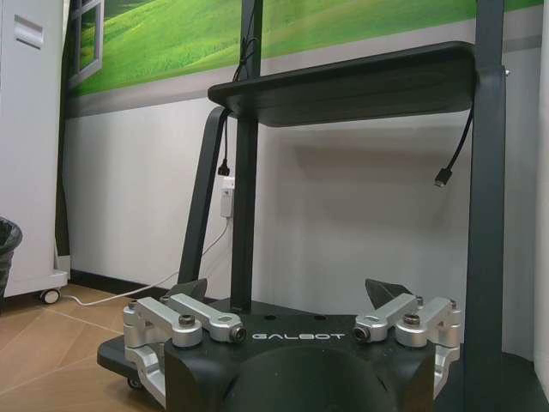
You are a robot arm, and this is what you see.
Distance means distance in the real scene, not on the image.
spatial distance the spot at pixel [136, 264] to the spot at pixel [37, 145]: 498 mm.
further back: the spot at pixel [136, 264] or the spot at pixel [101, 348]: The spot at pixel [136, 264].
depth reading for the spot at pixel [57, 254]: 1256 mm.
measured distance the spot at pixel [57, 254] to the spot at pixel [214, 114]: 929 mm.
